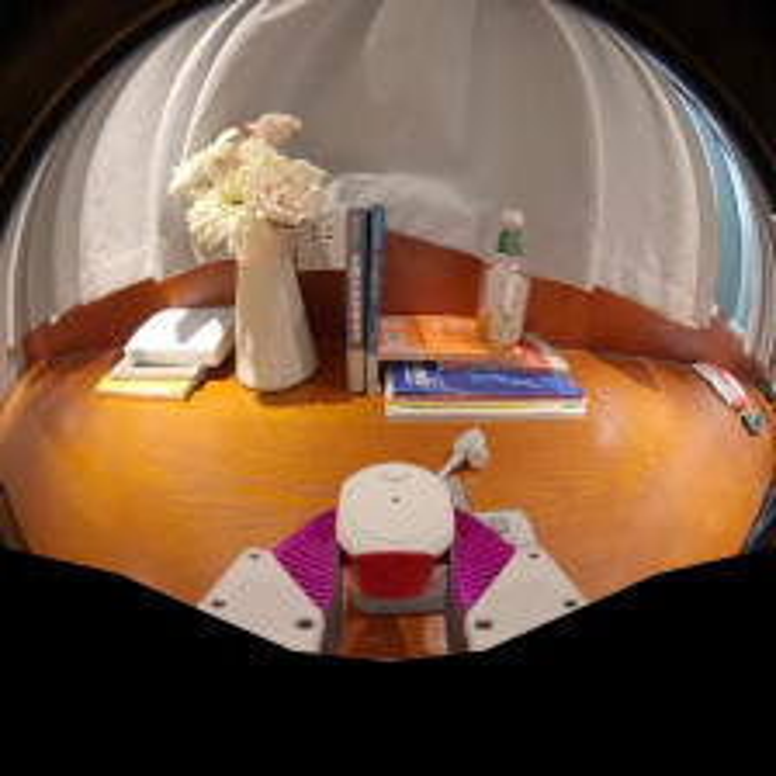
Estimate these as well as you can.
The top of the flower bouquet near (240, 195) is 33.3 cm above the table.
